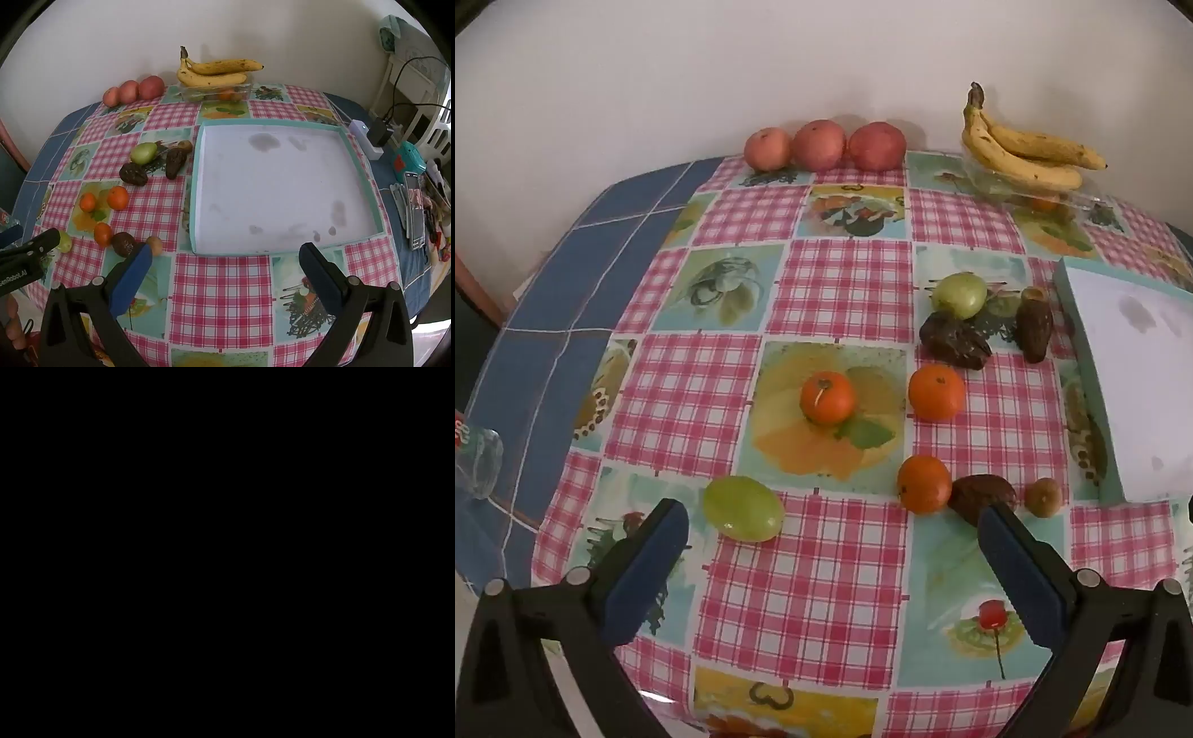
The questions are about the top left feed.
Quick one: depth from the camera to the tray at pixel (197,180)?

24.0 centimeters

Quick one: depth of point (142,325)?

15.6 centimeters

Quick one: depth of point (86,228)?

23.0 centimeters

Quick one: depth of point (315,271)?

7.7 centimeters

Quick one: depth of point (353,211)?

23.1 centimeters

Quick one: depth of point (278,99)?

40.1 centimeters

